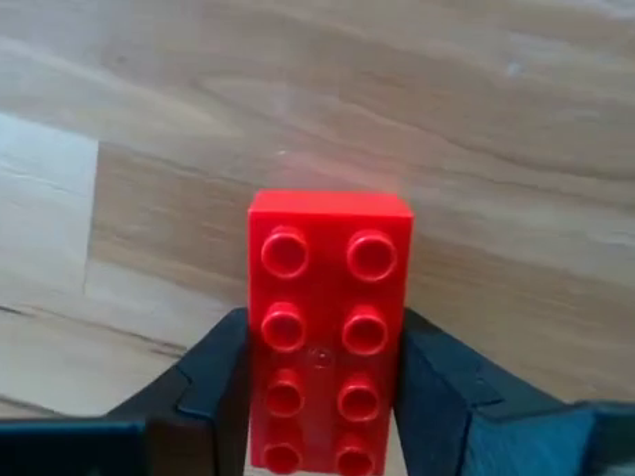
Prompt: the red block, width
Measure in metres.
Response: 0.029 m

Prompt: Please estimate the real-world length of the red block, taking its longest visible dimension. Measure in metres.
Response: 0.061 m

